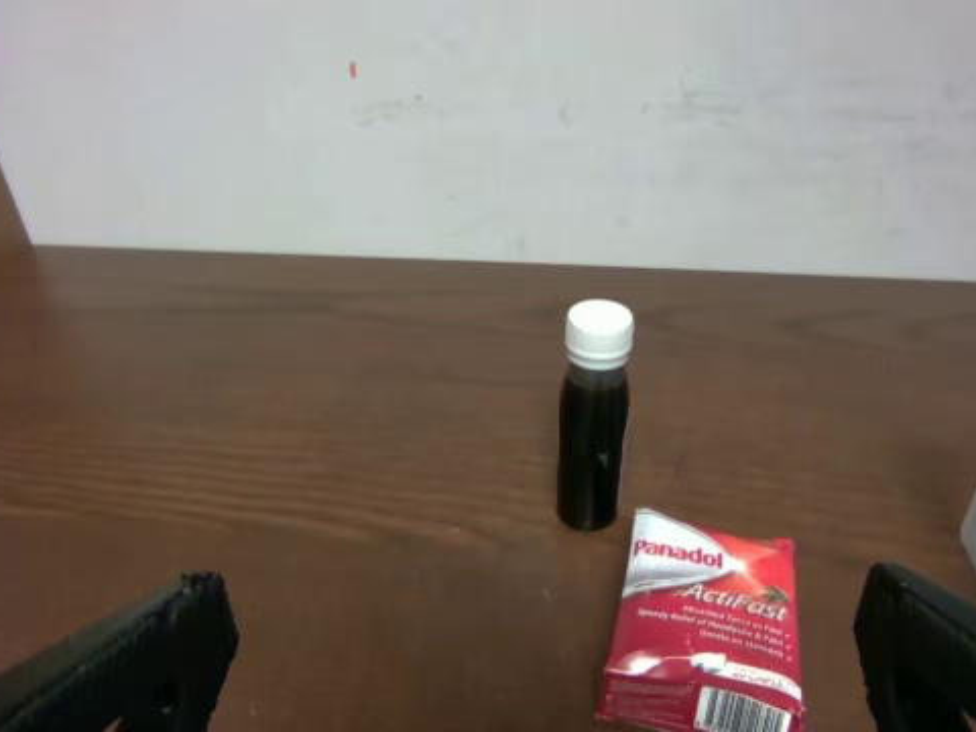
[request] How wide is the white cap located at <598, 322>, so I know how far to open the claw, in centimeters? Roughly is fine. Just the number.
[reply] 3
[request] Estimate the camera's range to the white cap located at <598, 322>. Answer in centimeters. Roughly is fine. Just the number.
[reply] 29
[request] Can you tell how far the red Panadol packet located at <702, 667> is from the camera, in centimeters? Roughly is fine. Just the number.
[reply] 23
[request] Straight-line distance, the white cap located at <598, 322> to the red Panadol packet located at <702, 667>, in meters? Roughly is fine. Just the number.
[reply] 0.14
